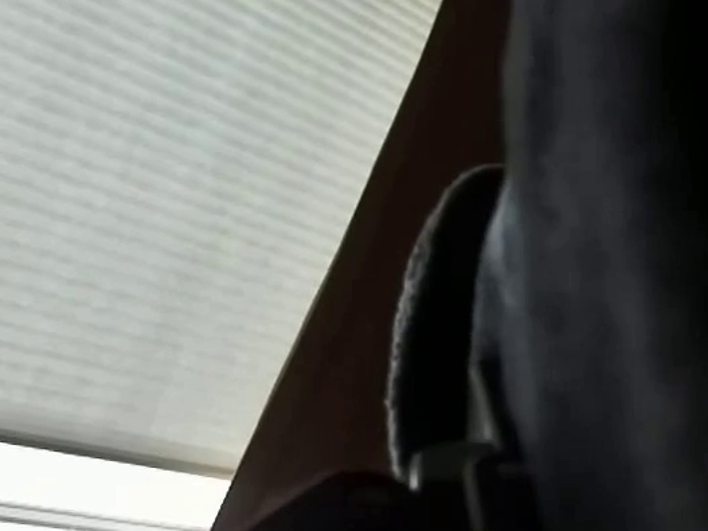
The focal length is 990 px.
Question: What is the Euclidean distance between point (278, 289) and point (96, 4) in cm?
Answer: 42.6

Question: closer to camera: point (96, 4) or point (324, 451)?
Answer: point (96, 4)

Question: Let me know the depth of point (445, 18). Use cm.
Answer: 111.4

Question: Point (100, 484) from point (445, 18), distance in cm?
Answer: 75.9

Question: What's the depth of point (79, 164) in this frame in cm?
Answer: 111.3

